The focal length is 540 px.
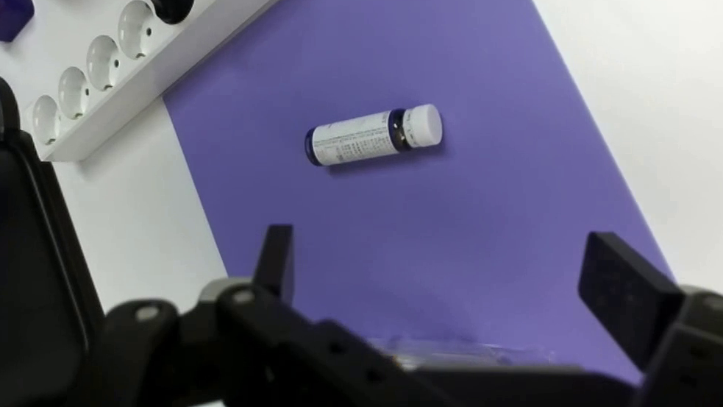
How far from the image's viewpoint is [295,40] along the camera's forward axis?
0.342m

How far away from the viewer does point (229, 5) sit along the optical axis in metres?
0.333

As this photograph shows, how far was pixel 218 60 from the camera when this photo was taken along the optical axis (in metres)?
0.374

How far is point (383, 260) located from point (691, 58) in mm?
185

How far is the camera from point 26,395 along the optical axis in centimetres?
42.4

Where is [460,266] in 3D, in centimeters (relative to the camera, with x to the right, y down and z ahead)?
(5.5, 3.5, 30.3)

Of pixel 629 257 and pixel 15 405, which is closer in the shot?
pixel 629 257

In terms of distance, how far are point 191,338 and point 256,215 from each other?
26.5 centimetres

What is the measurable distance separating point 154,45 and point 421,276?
0.234 metres

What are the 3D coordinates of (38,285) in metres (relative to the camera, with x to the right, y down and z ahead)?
(-0.277, 0.071, 0.455)

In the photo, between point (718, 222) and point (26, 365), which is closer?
point (718, 222)

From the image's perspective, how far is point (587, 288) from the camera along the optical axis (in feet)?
0.530

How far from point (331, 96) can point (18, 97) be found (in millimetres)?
360

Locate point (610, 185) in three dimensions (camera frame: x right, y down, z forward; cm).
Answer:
(11.9, -0.9, 26.3)

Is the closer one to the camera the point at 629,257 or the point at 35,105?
the point at 629,257

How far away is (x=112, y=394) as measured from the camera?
0.086m

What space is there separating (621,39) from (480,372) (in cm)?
21.3

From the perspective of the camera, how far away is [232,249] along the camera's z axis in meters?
0.385

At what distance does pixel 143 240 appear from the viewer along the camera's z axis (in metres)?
0.433

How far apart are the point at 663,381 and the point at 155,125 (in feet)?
1.304

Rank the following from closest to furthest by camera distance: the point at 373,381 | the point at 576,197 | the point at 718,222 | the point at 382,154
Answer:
1. the point at 373,381
2. the point at 718,222
3. the point at 576,197
4. the point at 382,154

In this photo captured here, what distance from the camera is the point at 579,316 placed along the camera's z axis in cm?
27.6

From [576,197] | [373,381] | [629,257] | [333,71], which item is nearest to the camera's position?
[373,381]
